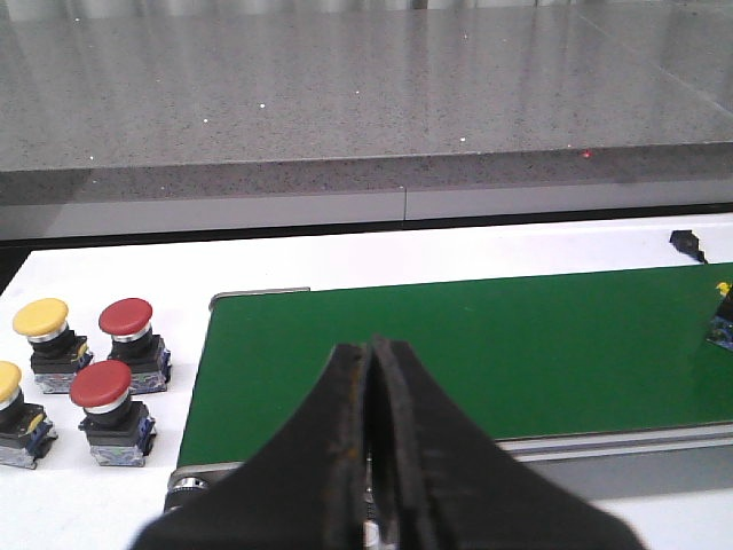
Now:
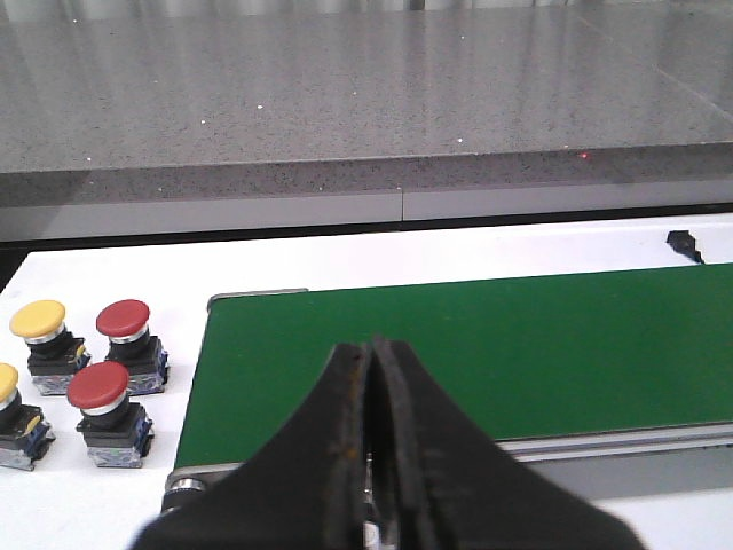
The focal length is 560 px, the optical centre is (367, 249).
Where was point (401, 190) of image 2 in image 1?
[404, 189]
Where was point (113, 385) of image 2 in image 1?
[116, 384]
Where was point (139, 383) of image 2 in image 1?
[141, 381]
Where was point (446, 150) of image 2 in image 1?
[448, 149]
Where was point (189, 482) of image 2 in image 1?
[192, 481]
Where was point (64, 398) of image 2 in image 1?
[67, 396]
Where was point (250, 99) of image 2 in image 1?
[252, 97]
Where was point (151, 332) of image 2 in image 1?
[154, 331]
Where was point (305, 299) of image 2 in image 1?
[306, 298]
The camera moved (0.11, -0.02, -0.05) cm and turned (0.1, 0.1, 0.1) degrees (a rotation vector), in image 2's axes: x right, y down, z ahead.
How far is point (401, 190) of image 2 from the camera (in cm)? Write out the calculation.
In image 1: (404, 189)
Lens distortion: small
Corrected for the turn = (404, 189) rotated by (-0.1, -0.1, -0.1) degrees = (403, 190)
Parallax in x = 403 - 401 = 2 px, too small to triangulate
Estimated depth ≈ 61.4 cm
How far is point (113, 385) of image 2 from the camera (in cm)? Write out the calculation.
In image 1: (116, 384)
Lens distortion: small
Corrected for the turn = (116, 384) rotated by (-0.1, -0.1, -0.1) degrees = (115, 386)
Parallax in x = 115 - 113 = 2 px, too small to triangulate
Estimated depth ≈ 36.6 cm
